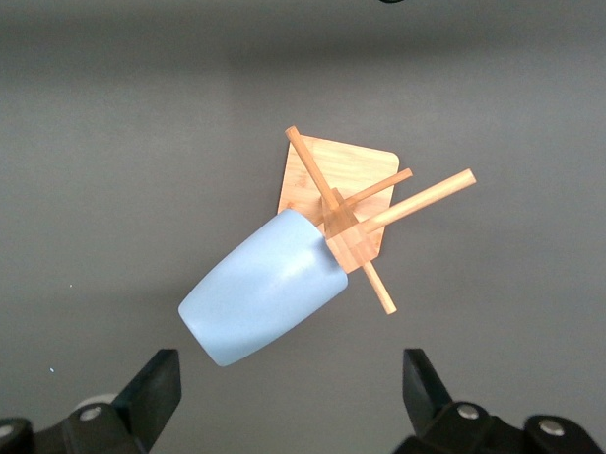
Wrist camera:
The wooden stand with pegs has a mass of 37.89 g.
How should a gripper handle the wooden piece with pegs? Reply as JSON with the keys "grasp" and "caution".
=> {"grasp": "hold it firmly by the central post", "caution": "avoid bending or snagging the thin pegs"}
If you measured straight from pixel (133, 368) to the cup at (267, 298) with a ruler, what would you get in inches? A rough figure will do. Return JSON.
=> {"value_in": 19}
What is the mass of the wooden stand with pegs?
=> 37.89 g
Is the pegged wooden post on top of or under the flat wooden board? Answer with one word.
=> On
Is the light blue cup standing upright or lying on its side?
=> The light blue cup is lying on its side.
